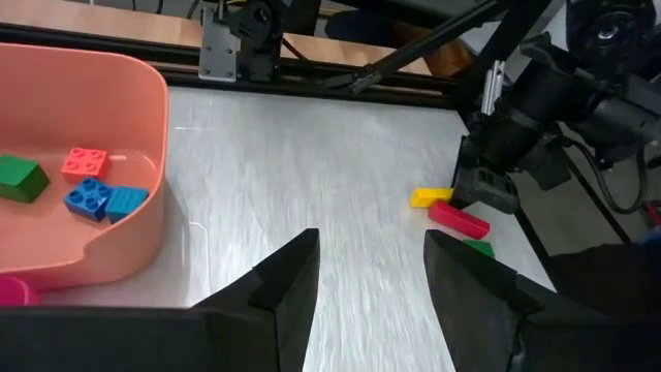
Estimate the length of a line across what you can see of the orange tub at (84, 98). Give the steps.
Physical size ~ 19.7 cm
Edge pixels: (84, 52), (84, 283)
Size in the image = 283 - 52 = 231 px
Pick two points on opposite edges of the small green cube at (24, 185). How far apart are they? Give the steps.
Physical size ~ 3.9 cm
Edge pixels: (24, 159), (24, 202)
Size in the image = 202 - 159 = 43 px
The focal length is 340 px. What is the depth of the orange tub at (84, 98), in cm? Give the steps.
Distance from the camera = focal length * physical size / size in the image = 340 * 19.7 / 231 = 29.0 cm
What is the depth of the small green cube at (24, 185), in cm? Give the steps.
Distance from the camera = focal length * physical size / size in the image = 340 * 3.9 / 43 = 30.8 cm
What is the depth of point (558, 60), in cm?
30.9
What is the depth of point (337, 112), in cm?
51.0
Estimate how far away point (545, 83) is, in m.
0.318
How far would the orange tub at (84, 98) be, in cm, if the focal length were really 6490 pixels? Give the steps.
Distance from the camera = focal length * physical size / size in the image = 6490 * 19.7 / 231 = 553.5 cm
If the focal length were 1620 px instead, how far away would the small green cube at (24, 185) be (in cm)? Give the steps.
Distance from the camera = focal length * physical size / size in the image = 1620 * 3.9 / 43 = 146.9 cm
